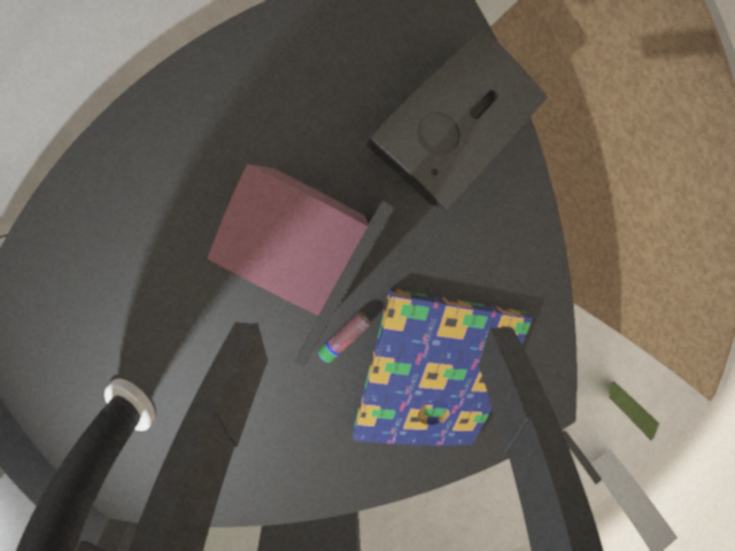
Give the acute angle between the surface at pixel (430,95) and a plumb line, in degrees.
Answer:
90°.
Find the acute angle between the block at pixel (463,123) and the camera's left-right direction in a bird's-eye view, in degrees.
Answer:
48°.
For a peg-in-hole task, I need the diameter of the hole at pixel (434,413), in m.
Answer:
0.043 m.
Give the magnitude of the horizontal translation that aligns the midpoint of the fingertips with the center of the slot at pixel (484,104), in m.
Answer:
0.166 m.
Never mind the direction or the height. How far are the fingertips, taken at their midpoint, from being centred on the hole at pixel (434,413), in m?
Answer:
0.233 m.
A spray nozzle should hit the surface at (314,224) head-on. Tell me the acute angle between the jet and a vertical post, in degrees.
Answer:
0°.
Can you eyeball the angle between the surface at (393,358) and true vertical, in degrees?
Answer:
90°.
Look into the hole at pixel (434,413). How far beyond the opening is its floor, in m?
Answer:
0.010 m.
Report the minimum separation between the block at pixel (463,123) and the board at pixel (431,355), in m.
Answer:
0.094 m.
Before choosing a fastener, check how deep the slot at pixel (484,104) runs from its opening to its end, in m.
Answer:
0.015 m.
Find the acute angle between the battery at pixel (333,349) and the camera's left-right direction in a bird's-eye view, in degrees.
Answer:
46°.
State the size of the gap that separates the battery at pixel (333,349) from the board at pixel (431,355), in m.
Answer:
0.013 m.
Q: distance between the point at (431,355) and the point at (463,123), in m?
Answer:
0.236 m.
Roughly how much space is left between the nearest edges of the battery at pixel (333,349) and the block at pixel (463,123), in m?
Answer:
0.132 m.
